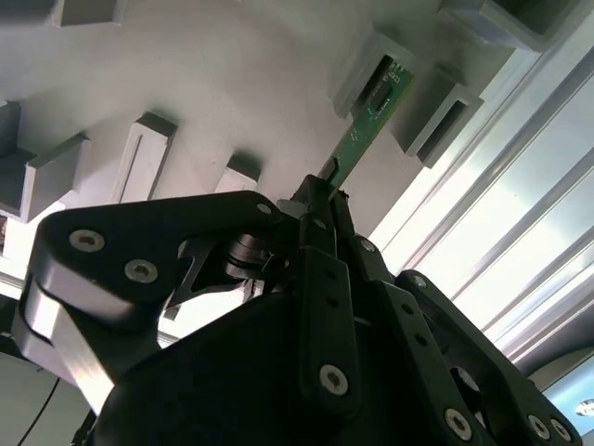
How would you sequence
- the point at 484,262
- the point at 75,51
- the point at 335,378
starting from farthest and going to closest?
1. the point at 484,262
2. the point at 75,51
3. the point at 335,378

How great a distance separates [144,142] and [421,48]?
135 millimetres

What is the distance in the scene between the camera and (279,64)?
0.543 ft

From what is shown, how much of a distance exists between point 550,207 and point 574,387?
12.1cm

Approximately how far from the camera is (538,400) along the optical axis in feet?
0.295

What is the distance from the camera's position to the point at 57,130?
186 millimetres

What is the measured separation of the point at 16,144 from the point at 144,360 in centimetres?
18.7

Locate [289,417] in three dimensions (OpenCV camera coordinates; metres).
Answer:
(-0.001, 0.034, 0.063)

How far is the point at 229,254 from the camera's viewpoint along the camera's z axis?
11.0 centimetres

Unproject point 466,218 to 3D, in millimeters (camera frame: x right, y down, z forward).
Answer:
(99, -1, 211)

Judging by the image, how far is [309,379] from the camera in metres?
0.062

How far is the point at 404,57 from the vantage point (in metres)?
0.141

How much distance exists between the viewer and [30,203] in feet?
0.537

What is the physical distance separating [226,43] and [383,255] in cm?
14.7

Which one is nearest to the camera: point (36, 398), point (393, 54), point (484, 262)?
point (393, 54)

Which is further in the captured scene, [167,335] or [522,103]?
[167,335]

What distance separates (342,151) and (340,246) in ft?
0.163

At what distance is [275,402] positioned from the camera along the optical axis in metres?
0.064

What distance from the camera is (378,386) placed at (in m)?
0.076

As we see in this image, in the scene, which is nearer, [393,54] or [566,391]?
[393,54]

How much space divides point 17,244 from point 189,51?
0.577ft

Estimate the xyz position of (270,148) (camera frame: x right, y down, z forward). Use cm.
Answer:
(-1.3, -3.6, 18.6)
